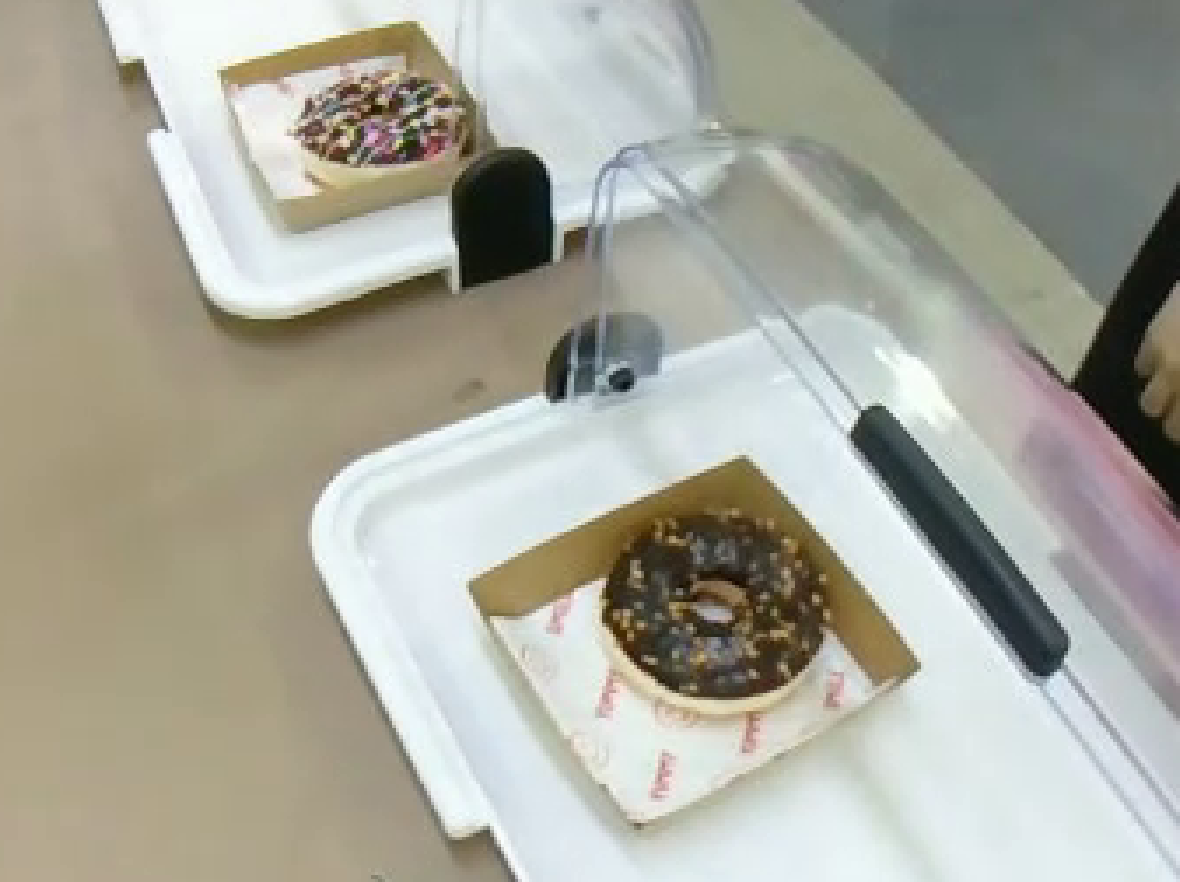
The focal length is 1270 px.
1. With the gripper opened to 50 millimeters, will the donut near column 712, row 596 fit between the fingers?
no
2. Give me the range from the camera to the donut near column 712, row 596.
525 millimeters
